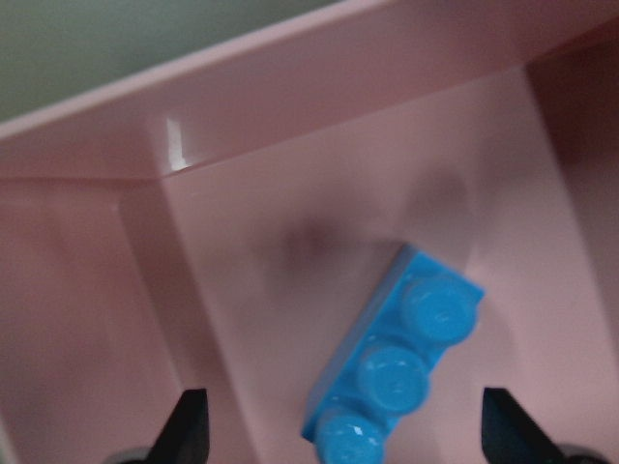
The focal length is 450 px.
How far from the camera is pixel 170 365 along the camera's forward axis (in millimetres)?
231

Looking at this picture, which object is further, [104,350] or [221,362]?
[221,362]

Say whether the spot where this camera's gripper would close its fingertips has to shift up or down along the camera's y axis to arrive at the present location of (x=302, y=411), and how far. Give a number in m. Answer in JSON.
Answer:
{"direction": "down", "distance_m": 0.035}

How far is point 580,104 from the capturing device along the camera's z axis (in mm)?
207

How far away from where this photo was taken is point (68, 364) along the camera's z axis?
0.548 ft

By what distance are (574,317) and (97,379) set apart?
21.4 centimetres

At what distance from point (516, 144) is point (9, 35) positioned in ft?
0.849

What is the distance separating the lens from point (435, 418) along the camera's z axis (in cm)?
22.6

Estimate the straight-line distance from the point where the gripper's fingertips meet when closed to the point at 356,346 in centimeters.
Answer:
2.5

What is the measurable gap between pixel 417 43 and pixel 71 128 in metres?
0.100

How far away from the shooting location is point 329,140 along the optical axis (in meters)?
0.218

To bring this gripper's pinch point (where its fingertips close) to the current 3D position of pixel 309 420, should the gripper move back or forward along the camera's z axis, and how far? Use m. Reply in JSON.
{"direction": "forward", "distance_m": 0.028}

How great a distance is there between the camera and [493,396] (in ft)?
0.446

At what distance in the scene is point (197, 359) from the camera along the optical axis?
9.22 inches

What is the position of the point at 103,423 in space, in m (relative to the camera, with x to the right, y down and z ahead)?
(-0.082, 0.075, 0.176)

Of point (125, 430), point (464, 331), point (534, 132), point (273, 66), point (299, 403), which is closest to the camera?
point (273, 66)

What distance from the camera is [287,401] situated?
0.234m

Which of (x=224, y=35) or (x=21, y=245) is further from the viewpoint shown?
(x=224, y=35)

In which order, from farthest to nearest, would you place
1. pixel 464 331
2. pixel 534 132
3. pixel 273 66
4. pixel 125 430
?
pixel 534 132, pixel 125 430, pixel 464 331, pixel 273 66

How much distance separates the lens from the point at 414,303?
164 millimetres

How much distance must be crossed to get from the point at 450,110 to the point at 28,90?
0.212 m

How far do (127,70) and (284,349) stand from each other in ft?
0.531

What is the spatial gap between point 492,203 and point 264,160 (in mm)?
112

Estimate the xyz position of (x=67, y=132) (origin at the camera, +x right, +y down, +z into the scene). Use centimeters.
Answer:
(-6.7, -2.8, 12.3)

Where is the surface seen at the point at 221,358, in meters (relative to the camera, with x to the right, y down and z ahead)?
(-0.047, 0.065, 0.234)

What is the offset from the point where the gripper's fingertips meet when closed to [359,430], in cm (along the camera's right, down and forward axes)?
(0.6, 1.8, 1.0)
